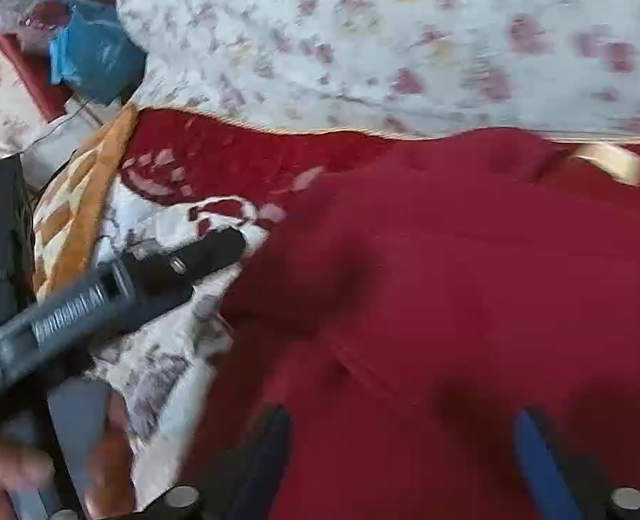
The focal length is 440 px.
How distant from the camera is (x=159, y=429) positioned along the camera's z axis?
29.8 centimetres

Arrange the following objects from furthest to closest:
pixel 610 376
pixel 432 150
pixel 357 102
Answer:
pixel 357 102 > pixel 432 150 > pixel 610 376

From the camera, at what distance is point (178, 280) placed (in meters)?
0.174

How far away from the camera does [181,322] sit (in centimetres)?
37.5

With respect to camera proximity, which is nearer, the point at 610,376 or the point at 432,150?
the point at 610,376

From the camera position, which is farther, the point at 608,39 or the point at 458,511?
the point at 608,39

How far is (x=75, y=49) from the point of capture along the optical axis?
30.27 inches

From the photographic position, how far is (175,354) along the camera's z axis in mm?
332

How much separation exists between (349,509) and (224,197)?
0.391m

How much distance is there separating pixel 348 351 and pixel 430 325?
0.043 metres

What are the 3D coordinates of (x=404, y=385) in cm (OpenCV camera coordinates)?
(3.8, 5.8, 19.4)

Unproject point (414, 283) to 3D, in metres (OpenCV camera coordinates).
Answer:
(0.050, 0.012, 0.225)

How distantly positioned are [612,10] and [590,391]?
22.6 centimetres

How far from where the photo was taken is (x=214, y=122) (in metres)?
0.535

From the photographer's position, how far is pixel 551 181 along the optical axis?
8.86 inches

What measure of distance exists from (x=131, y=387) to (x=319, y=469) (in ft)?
0.833

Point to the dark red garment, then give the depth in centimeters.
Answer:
(551, 304), 17.9 centimeters

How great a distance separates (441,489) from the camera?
154mm
